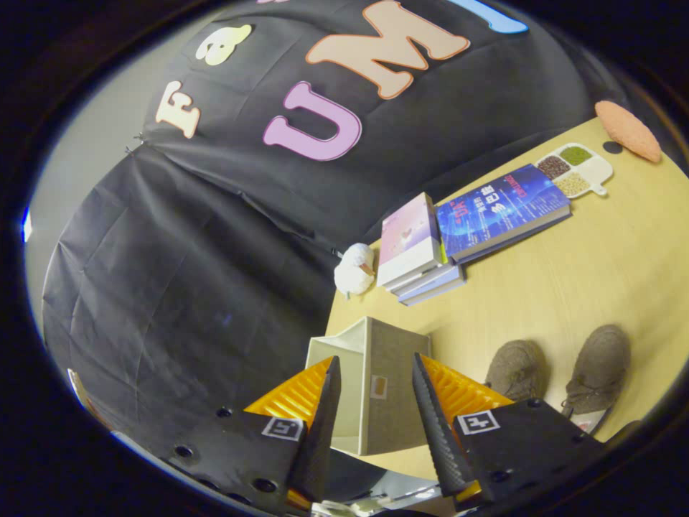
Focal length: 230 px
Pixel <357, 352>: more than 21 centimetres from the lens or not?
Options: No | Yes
Yes
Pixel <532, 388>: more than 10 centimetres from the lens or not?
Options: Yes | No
Yes
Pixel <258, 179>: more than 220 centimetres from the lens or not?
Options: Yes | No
No
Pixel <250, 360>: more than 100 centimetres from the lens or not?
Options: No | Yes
No
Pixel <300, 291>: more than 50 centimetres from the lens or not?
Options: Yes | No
Yes
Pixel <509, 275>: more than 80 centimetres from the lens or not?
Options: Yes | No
No
